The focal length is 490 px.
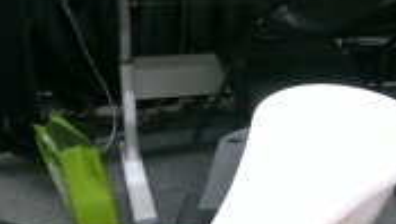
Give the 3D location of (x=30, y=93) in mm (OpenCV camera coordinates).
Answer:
(-496, -51, 1584)

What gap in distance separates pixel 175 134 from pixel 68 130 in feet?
2.245

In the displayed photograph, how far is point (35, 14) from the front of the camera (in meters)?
1.816

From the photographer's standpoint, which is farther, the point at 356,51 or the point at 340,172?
the point at 356,51

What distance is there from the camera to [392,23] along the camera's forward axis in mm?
1247

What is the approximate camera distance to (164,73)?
1679mm

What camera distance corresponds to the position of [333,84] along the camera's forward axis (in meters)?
1.363

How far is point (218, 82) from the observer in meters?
1.725

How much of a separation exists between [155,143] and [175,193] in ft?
1.172

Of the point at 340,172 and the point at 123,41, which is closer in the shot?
the point at 340,172

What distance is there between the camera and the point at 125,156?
5.577 ft

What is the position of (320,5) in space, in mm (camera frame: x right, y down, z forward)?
(279, -241, 1099)

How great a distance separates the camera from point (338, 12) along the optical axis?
114.4 centimetres

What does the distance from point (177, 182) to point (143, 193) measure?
156mm

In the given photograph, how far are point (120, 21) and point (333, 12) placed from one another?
0.663 metres

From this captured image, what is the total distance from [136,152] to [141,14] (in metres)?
0.493

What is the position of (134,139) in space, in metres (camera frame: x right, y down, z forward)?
(-0.204, 0.093, 1.693)

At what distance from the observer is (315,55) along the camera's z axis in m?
1.515

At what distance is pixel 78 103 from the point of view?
6.793 ft

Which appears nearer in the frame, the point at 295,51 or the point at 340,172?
the point at 340,172

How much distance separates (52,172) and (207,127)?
781 millimetres
